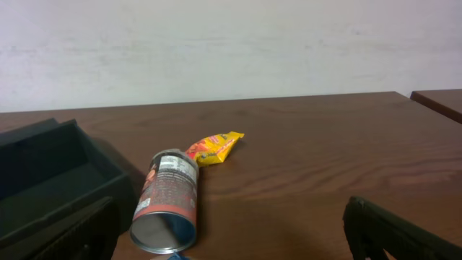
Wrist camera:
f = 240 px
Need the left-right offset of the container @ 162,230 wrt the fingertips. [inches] My estimate is 2.6 inches to the left.
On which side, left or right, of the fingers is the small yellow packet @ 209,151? Left, as far as I can tell.
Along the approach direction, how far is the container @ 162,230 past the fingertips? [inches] Roughly 3.9 inches.
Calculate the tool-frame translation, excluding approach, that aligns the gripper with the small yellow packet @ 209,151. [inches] The gripper should go 1.3 inches to the left and 4.6 inches down.
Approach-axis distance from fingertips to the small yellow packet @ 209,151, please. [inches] 10.0 inches or so.
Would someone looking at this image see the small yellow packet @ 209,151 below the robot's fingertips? No.
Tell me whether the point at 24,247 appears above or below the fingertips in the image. The point at 24,247 appears below the fingertips in the image.
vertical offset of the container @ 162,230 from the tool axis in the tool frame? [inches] The container @ 162,230 is 4.6 inches down.
